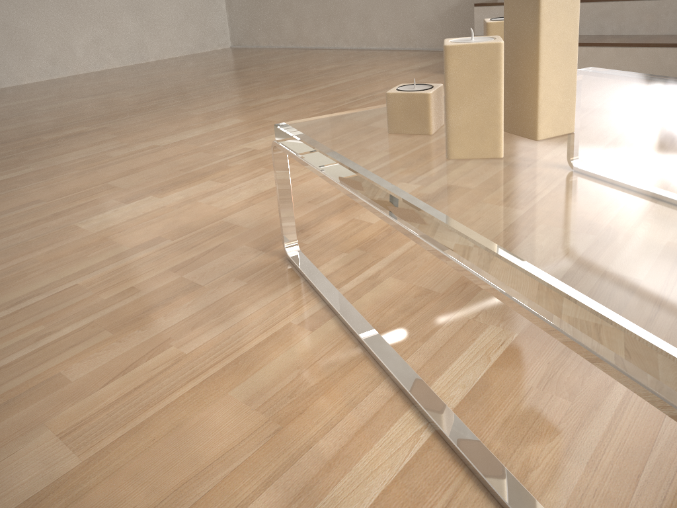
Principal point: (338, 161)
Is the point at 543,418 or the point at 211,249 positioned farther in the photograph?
the point at 211,249

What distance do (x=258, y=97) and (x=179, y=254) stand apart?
1529 mm

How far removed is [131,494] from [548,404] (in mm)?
446

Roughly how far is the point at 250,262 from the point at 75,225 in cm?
49

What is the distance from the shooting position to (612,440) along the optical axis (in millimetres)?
587

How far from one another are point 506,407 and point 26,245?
100 centimetres

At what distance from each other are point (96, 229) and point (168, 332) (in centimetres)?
50

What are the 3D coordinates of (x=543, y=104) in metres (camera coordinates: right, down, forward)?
(0.26, -0.07, 0.72)

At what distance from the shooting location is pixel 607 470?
0.55 m

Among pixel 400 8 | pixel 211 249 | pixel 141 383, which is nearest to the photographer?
pixel 141 383

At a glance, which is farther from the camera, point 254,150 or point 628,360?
point 254,150

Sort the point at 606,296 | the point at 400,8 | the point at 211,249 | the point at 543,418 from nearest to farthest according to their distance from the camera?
the point at 606,296 < the point at 543,418 < the point at 211,249 < the point at 400,8

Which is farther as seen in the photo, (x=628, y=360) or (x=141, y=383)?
(x=141, y=383)

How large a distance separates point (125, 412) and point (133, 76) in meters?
3.16

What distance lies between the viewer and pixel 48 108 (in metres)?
2.71

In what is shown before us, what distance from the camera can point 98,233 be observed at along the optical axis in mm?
1214

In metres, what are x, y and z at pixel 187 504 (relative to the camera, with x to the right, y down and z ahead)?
(-0.15, 0.33, 0.56)

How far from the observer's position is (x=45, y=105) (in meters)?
2.80

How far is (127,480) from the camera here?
59 cm

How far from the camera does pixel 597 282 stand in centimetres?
41

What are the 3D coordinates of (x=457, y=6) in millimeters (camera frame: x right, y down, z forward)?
(696, -905, 3395)

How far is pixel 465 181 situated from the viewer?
0.62 m

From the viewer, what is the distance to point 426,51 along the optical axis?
11.7 ft
